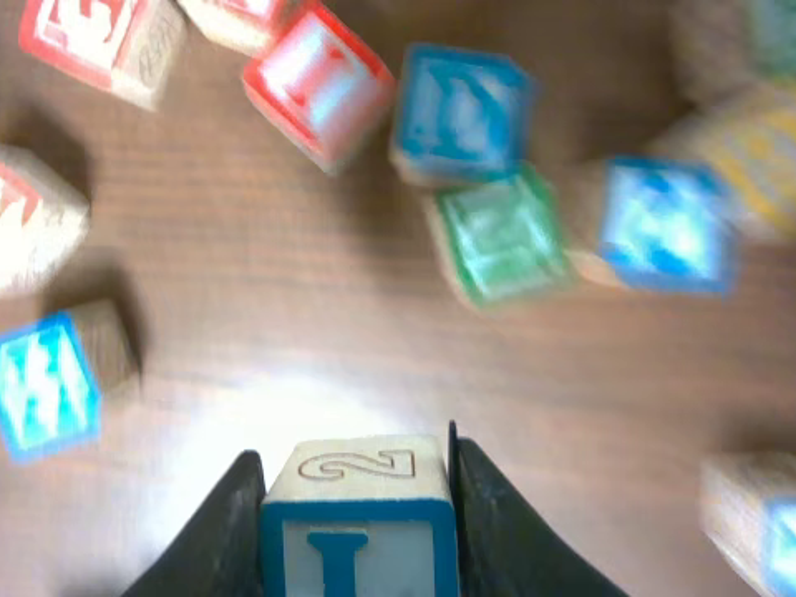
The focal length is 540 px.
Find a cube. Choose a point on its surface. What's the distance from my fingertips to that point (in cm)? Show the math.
Where the fingertips would meet: pixel (343, 494), depth ≈ 9.5 cm
Cube: pixel (458, 141), depth ≈ 14.7 cm
Ahead = object depth - fingertip depth = 14.7 - 9.5 = 5.2 cm
Right of the fingertips ≈ 3.1 cm
Down from the fingertips ≈ -7.7 cm
Straight-line distance = sqrt(ahead^2 + right^2 + down^2) = sqrt(5.2^2 + 3.1^2 + (-7.7)^2) = 9.8 cm
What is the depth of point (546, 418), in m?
0.187
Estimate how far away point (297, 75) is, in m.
0.146
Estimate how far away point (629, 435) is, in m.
0.186
